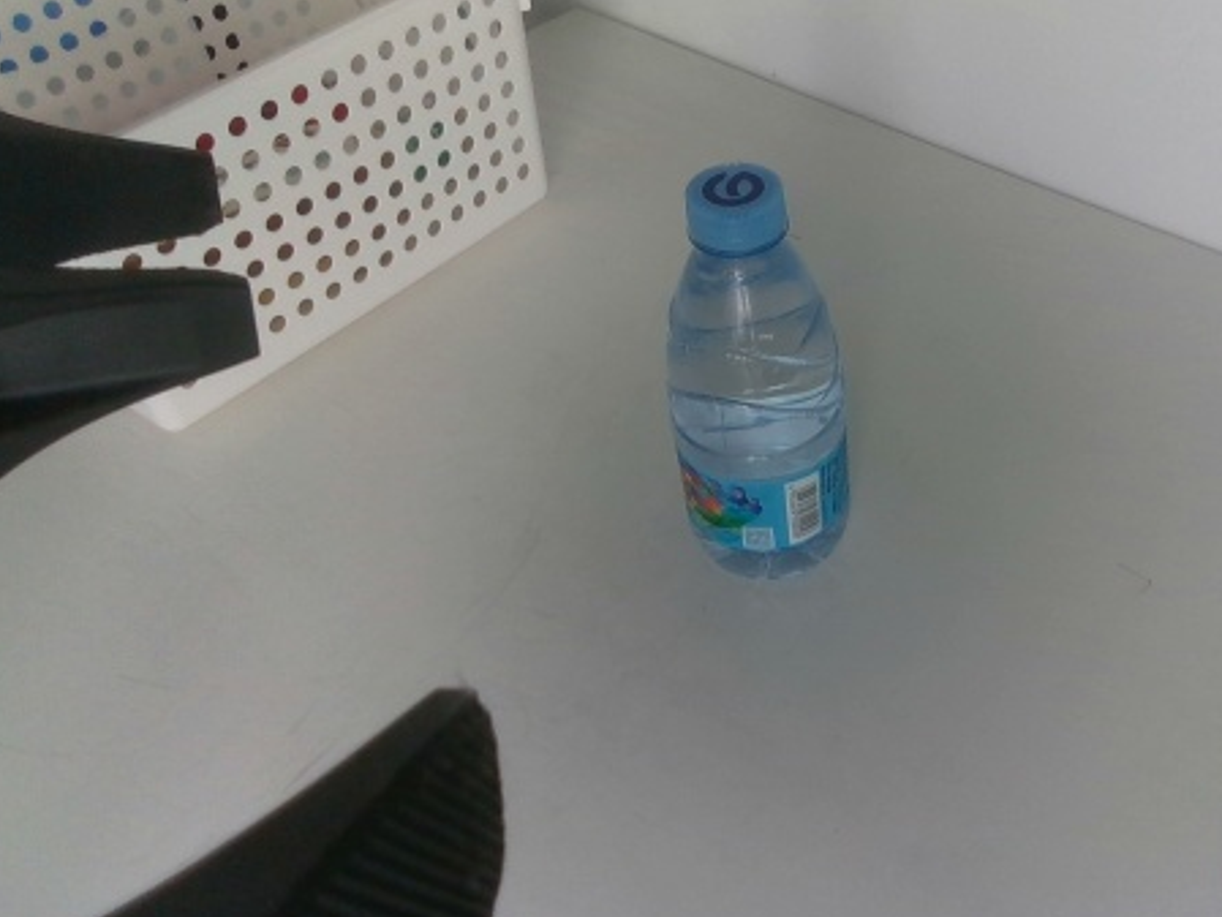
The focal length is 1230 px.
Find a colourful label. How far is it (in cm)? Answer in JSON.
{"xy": [763, 515], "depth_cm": 44.8}
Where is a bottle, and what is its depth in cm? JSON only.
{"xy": [757, 376], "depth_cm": 41.1}
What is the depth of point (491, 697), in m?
0.44
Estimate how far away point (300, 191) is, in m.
0.54
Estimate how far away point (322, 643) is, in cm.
46.4
